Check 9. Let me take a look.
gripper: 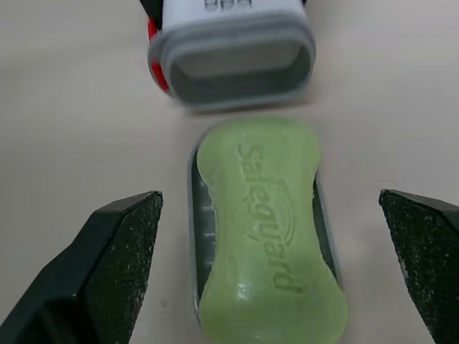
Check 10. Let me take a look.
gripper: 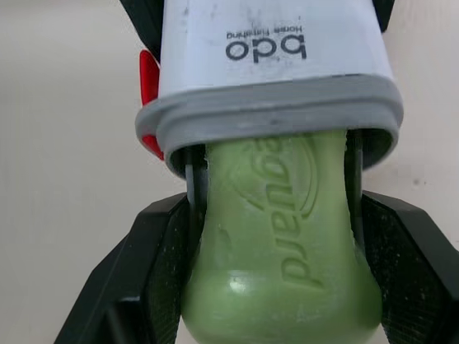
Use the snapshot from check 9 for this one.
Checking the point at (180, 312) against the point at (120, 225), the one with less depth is the point at (120, 225).
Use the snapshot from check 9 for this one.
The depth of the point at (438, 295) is 7.1cm.
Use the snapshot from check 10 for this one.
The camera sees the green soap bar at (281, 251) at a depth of 7.0cm.
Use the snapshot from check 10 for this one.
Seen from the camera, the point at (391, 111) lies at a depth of 7.1cm.
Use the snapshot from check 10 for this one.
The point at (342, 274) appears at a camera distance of 7.1cm.
